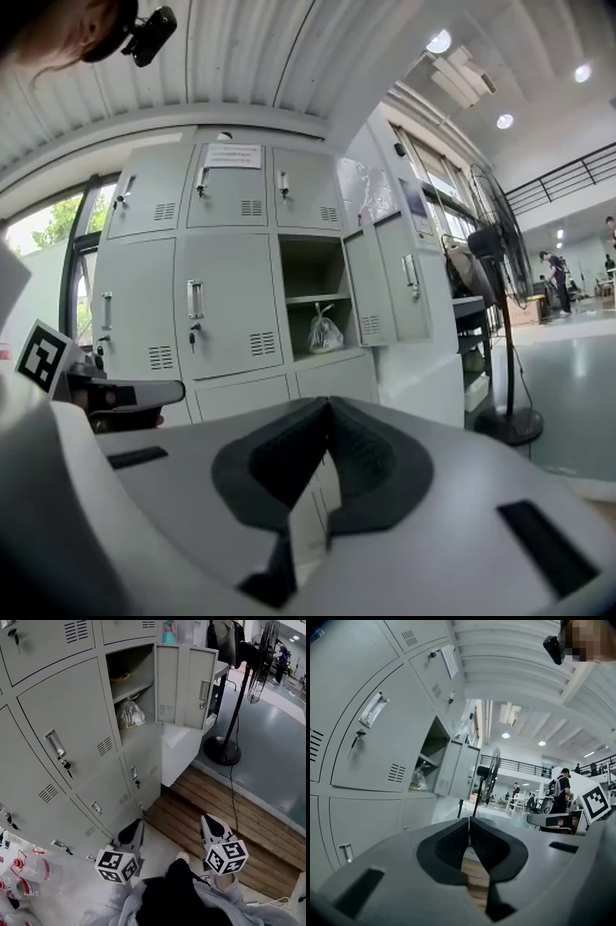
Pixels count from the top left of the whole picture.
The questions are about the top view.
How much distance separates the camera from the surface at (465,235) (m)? 2.476 m
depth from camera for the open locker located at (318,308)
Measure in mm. 662 mm
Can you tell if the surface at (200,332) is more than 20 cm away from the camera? yes
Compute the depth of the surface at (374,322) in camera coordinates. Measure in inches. 23.1 in
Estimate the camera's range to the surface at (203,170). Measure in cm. 53.3 cm
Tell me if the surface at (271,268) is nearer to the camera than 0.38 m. no
